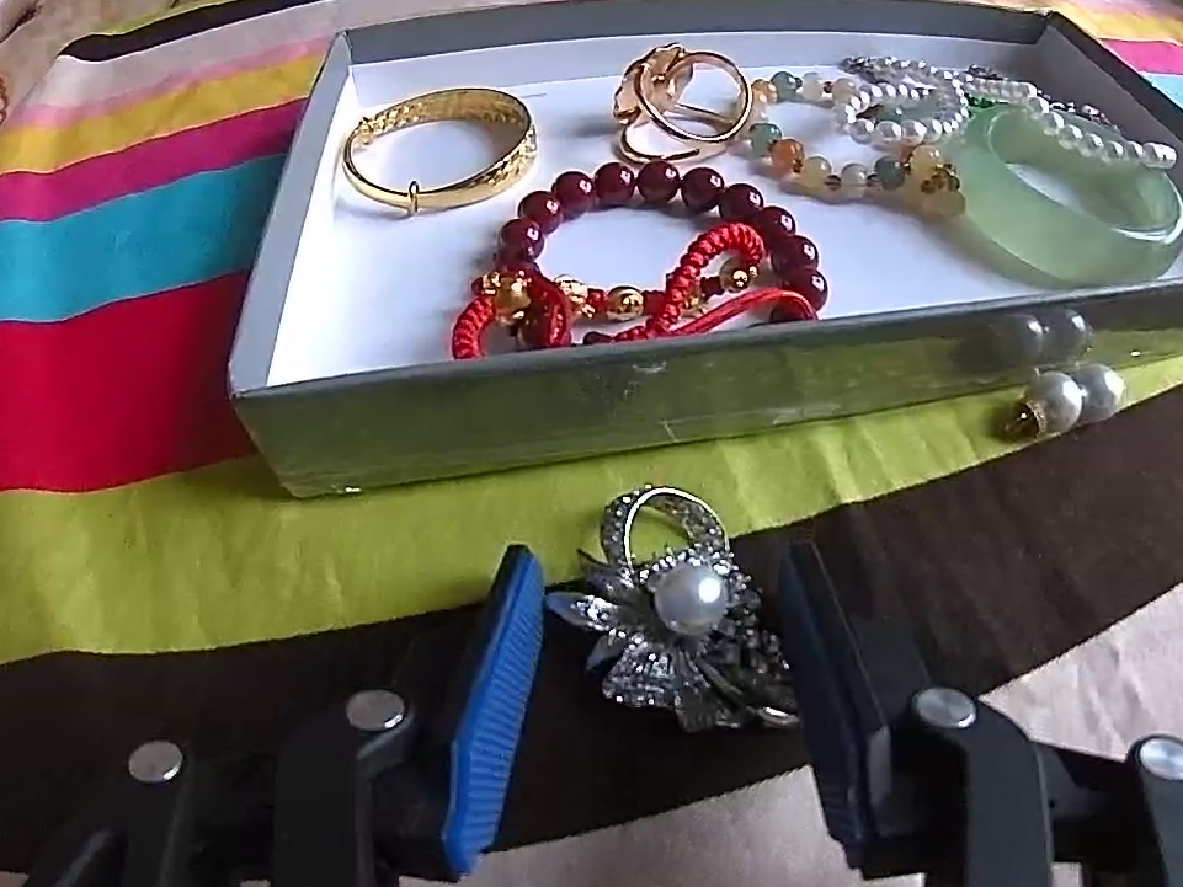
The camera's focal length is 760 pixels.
Hey, how wide's the silver brooch?
(A) 1.2 inches
(B) 0.7 inches
(C) 0.4 inches
(D) 0.2 inches
(A)
For this image, determine the depth of the bedspread located at (46, 562).
(A) 2.3 inches
(B) 4.7 inches
(C) 9.6 inches
(D) 1.1 inches
(B)
I want to know how far the silver brooch is from the camera.
(A) 4.6 inches
(B) 3.0 inches
(C) 7.2 inches
(D) 1.9 inches
(A)
